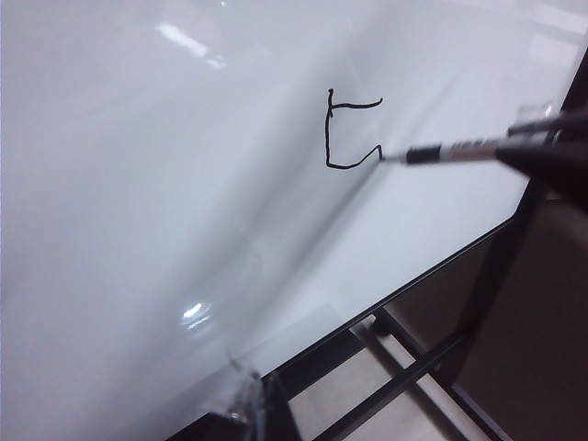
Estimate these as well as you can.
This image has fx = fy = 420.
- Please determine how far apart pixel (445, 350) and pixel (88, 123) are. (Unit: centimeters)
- Taking depth into account, pixel (445, 350) and pixel (88, 123) are 88.9 centimeters apart.
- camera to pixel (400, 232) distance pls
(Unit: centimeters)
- From the lens, pixel (400, 232) is about 44.6 centimeters away.
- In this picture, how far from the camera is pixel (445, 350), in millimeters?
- The z-distance from the camera to pixel (445, 350) is 915 millimeters.
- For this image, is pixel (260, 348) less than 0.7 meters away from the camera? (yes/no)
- yes
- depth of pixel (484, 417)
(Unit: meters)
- The estimated depth of pixel (484, 417) from the camera is 0.989 meters.
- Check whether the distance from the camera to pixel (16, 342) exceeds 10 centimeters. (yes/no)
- yes
